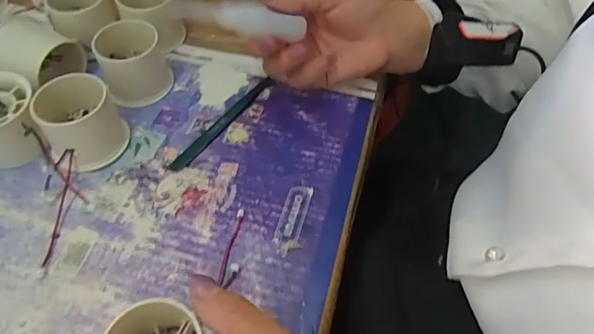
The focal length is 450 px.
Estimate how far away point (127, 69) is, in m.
0.347
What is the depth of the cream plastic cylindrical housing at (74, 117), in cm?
33.2
